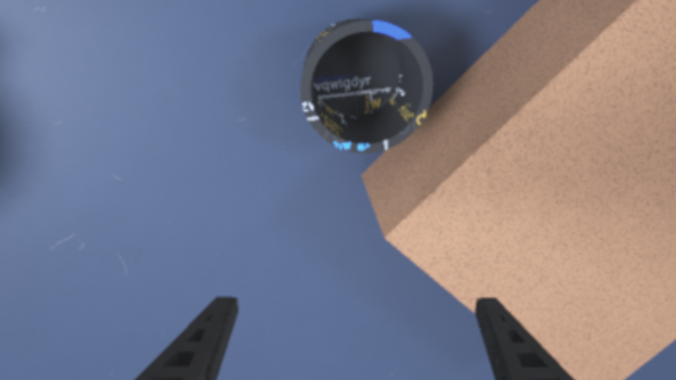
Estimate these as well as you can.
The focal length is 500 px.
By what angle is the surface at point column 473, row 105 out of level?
Roughly 90°.
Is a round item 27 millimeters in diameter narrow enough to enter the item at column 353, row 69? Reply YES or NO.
YES.
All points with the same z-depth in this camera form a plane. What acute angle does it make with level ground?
Roughly 25°.
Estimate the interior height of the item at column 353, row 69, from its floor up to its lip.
Roughly 37 millimeters.
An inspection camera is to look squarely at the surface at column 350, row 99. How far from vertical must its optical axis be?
Roughly 0°.
